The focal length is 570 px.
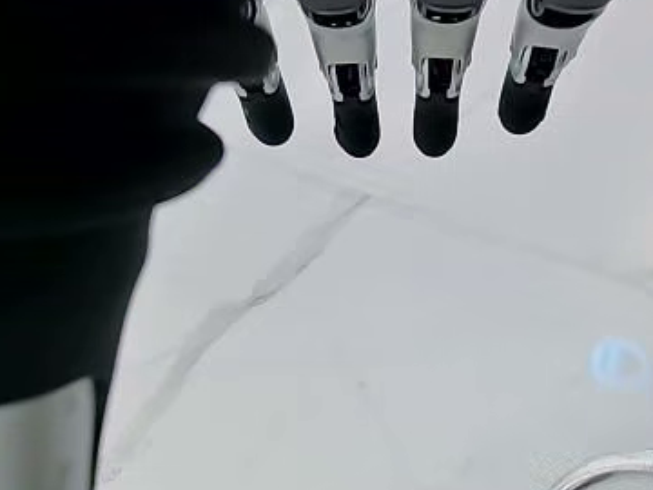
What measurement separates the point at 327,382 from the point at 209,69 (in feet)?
2.518

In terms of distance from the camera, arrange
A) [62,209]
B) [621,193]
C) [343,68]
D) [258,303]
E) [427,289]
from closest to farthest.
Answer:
[62,209] → [343,68] → [621,193] → [427,289] → [258,303]

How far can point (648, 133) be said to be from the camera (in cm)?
56.9

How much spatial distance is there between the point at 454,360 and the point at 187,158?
664mm

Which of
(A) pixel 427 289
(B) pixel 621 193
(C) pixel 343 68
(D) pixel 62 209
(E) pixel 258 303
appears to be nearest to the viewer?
(D) pixel 62 209

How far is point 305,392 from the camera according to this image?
2.691 ft

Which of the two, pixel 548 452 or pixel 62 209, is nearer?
pixel 62 209

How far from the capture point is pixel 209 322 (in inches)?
37.65

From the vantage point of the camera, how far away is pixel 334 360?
792 mm

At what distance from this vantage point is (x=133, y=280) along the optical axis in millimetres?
68

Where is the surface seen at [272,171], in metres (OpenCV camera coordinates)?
(-0.083, -0.114, 0.896)

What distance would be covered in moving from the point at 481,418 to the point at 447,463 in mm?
72

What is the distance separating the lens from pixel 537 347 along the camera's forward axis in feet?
2.059

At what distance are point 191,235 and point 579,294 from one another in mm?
650

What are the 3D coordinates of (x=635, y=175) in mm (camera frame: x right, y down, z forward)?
(328, -74, 575)

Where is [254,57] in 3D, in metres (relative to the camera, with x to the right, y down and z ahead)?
(-0.008, -0.021, 0.065)

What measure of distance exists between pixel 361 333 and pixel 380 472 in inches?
6.90

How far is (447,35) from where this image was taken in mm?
136

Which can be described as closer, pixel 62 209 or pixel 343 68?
pixel 62 209

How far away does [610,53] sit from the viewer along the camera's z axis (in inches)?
23.46

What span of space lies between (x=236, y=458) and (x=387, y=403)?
287 millimetres

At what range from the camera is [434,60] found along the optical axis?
0.151 meters

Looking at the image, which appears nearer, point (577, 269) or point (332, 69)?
point (332, 69)
